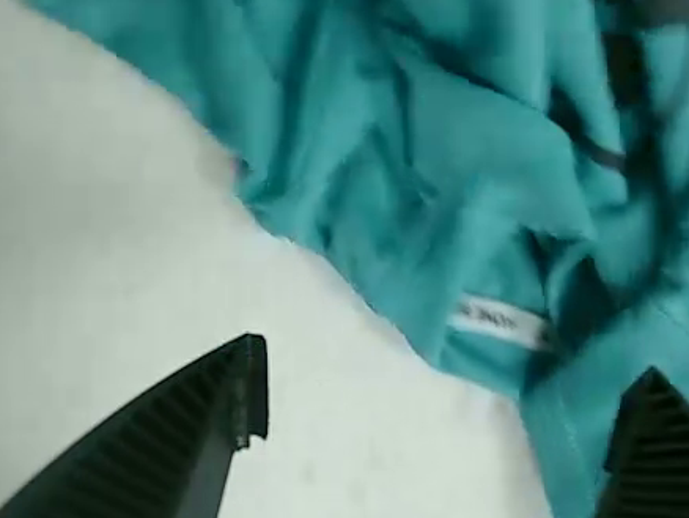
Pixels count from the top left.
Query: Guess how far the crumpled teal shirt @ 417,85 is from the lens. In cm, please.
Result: ~18.9cm
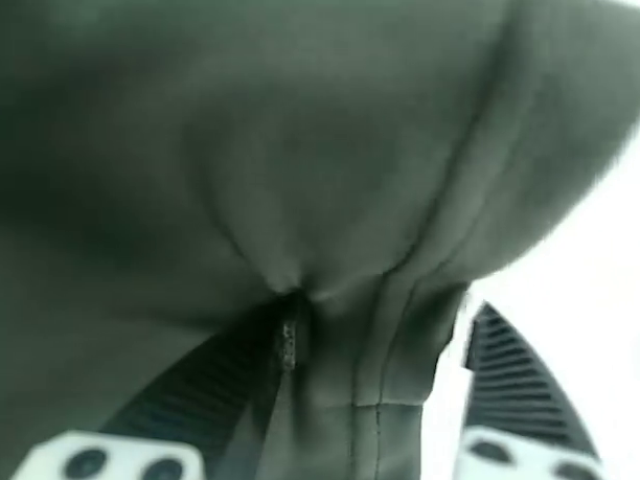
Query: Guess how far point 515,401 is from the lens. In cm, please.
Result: ~8.7cm
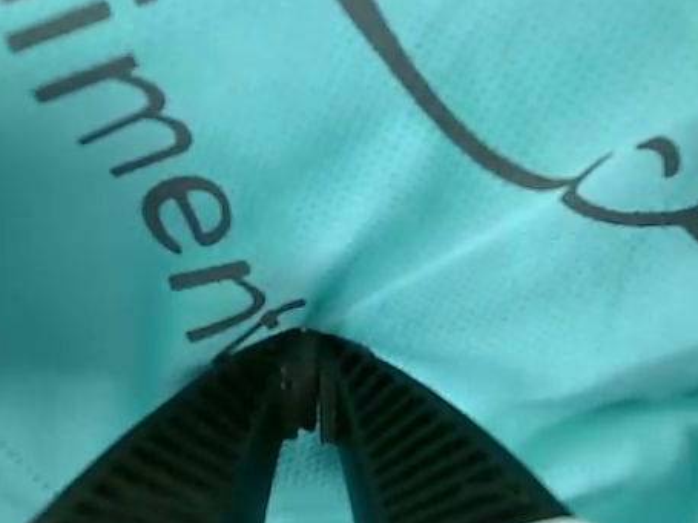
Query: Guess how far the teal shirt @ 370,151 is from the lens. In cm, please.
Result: ~11.0cm
